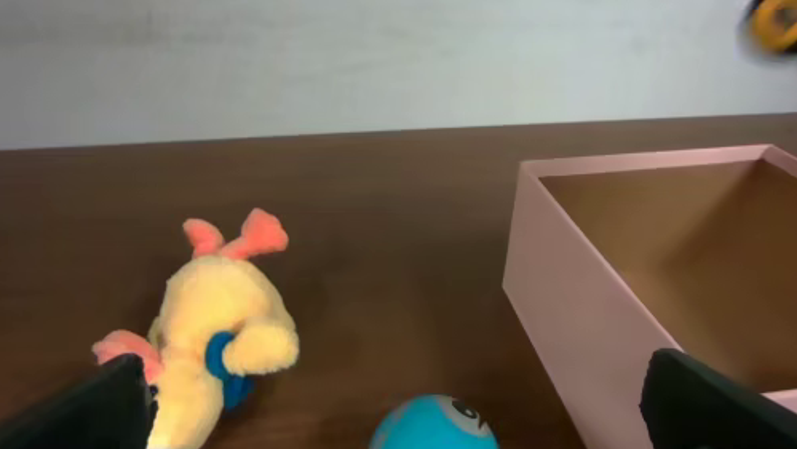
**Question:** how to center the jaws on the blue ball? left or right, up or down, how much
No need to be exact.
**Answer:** 1 cm right and 11 cm down

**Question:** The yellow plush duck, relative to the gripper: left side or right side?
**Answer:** left

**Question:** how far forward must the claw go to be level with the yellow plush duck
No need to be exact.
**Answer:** 14 cm

